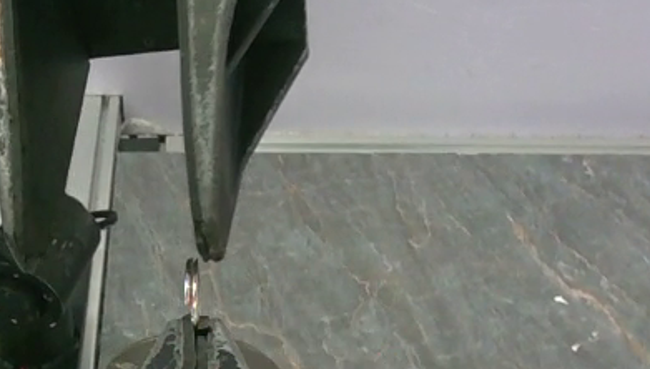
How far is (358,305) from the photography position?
0.596 m

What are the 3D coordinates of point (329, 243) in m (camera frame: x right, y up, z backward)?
(0.002, -0.053, -0.640)

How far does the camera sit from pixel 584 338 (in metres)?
0.606

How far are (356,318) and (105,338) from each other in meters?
0.201

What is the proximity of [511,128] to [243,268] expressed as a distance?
390 millimetres

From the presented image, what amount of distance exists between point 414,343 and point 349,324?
5.2 cm

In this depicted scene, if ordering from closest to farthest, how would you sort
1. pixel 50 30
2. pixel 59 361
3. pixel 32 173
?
1. pixel 32 173
2. pixel 50 30
3. pixel 59 361

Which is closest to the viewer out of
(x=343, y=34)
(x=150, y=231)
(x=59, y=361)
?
(x=59, y=361)

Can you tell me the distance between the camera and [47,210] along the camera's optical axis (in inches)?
5.85

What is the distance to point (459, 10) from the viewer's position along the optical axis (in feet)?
2.414

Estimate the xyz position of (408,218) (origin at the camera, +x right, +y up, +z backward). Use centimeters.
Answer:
(7.2, -3.3, -67.7)

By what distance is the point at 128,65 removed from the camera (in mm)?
727

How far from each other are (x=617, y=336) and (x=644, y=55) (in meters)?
0.329

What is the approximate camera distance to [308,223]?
0.654 metres

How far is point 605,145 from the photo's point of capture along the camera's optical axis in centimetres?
79.8

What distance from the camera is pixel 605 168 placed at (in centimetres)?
76.5

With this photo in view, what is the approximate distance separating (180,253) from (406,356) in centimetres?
20.5

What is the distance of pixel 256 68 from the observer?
184mm

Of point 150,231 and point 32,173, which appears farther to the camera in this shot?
point 150,231

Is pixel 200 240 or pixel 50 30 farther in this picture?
pixel 50 30

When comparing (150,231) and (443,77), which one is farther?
(443,77)

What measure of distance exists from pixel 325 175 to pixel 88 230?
0.291m

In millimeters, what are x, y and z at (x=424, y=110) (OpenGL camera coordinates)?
(103, 78, -817)
